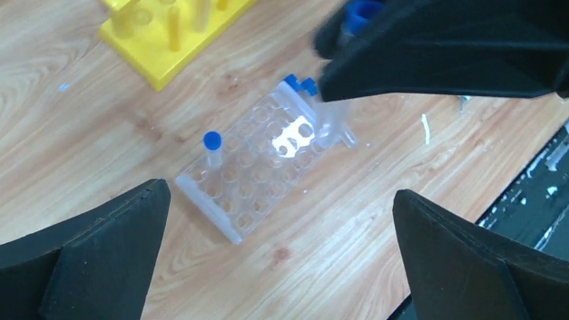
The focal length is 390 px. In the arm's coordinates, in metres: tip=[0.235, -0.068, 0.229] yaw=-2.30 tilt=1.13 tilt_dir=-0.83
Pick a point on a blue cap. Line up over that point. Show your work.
Blue cap: at (363, 10)
Where the gripper would land: (230, 219)
Gap right in the picture ≈ 0.019 m
Gap up in the picture ≈ 0.056 m
Picture right, in the arm's axes = (cos(yaw), sin(yaw)) = (cos(-2.30), sin(-2.30)) = (-0.666, -0.746)
Picture up, in the arm's axes = (-sin(yaw), cos(yaw)) = (0.746, -0.666)
Move = gap right * picture right + gap up * picture up = 0.019 * (-0.666, -0.746) + 0.056 * (0.746, -0.666) = (0.029, -0.051) m
New position = tip + move = (0.235, -0.068) + (0.029, -0.051) = (0.264, -0.119) m
Length of the move = sqrt(0.029^2 + (-0.051)^2) = 0.059 m
Lined up to begin with (within 0.02 m)? 0.059 >= 0.02, so no
